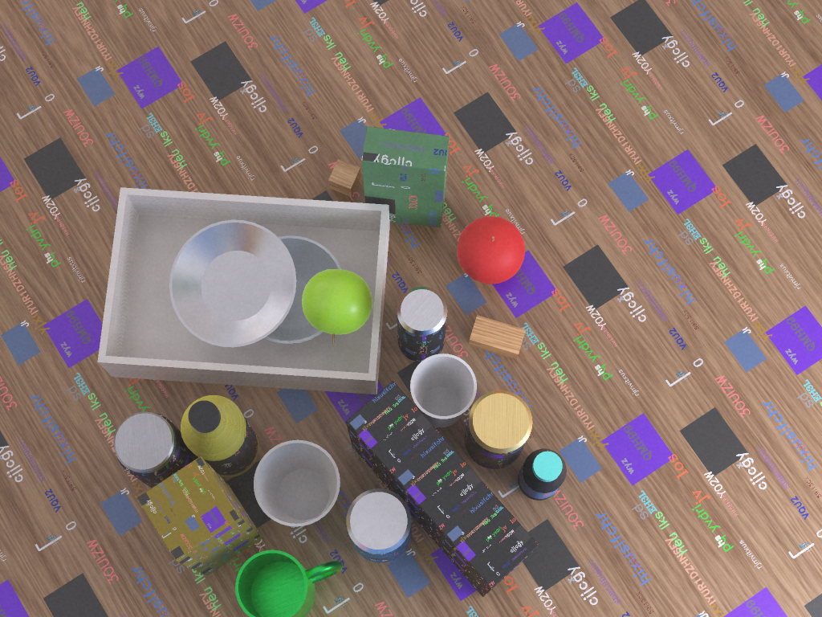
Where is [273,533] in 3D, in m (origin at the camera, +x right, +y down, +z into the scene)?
(-0.151, 0.246, 1.487)

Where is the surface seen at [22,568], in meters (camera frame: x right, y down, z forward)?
(-0.424, 0.283, 1.477)

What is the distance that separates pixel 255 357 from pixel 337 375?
4.96 inches

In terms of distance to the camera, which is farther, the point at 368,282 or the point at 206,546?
the point at 368,282

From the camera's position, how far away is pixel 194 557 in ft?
4.351

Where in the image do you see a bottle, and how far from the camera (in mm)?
(220, 435), 1347 mm

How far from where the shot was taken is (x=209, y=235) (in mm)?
1499

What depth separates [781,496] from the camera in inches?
58.94

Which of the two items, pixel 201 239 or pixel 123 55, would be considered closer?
pixel 201 239

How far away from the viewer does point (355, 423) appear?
135.3cm

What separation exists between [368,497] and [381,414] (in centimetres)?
8.9

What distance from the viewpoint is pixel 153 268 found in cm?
156.2

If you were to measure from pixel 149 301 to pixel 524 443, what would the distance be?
46.8cm

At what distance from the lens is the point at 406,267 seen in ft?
5.137

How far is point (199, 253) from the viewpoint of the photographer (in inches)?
59.15

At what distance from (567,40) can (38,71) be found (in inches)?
25.13

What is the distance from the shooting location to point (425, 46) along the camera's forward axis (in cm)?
163.8

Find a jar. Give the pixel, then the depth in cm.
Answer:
[151, 447], 137.1 cm

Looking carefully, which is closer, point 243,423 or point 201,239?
point 243,423
